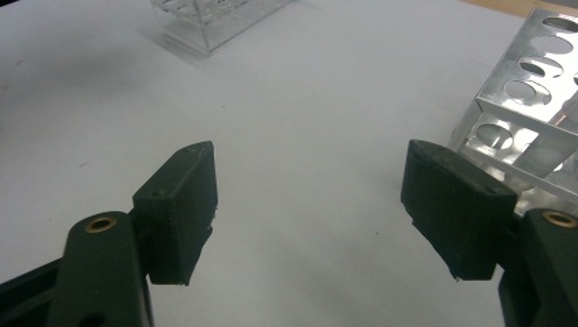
Please determine how far apart the point at (34, 42) and the metal rack at (525, 111) are. No need to be exact.
Approx. 443 millimeters.
Along the viewing direction, how far away is the metal rack at (525, 111)? No need to be exact.
Approx. 130 millimeters.
Give me the depth of the point at (460, 109). No need to be exact.
Approx. 234 millimeters.
The point at (210, 289) closer than the point at (34, 42)? Answer yes or no.
Yes.
how far the point at (210, 289) from the point at (237, 61)
No need to be exact.
Approx. 207 millimeters.
How far into the scene is the point at (299, 250), counting from the camera? No need to be exact.
Approx. 172 millimeters.
